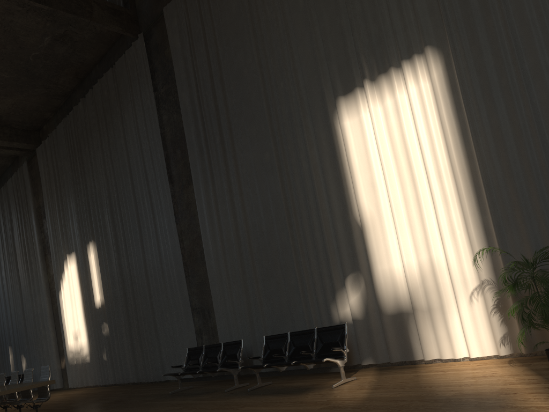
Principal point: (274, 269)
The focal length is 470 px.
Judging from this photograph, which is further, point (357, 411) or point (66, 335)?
point (66, 335)

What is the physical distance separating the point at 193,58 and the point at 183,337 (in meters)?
6.34

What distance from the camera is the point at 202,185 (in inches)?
408

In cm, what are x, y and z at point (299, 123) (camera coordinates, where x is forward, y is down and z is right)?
(840, -260, 45)

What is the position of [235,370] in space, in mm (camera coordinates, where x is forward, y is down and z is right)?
(8400, 1794, -693)

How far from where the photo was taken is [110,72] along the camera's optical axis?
42.5ft

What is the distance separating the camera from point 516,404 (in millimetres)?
4005

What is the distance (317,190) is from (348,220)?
845 mm

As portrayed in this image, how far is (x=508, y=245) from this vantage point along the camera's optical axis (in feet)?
19.9

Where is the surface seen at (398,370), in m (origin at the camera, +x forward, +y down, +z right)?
(6.96, 1.49, 1.83)

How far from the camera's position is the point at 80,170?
14612 mm

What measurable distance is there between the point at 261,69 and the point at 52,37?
6.89 metres

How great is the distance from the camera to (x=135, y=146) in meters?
12.3

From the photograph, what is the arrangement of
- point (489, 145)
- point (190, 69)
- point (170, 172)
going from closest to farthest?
point (489, 145) < point (190, 69) < point (170, 172)

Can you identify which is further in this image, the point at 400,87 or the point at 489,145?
the point at 400,87

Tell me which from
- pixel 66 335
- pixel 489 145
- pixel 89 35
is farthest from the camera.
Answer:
pixel 66 335

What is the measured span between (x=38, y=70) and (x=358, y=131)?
10.8 meters

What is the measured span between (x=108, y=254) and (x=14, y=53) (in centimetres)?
587

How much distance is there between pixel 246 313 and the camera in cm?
954

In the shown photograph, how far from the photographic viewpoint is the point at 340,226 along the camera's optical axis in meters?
7.86

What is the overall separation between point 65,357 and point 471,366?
1414 cm

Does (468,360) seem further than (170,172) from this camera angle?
No

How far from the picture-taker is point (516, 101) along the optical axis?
5.87 meters
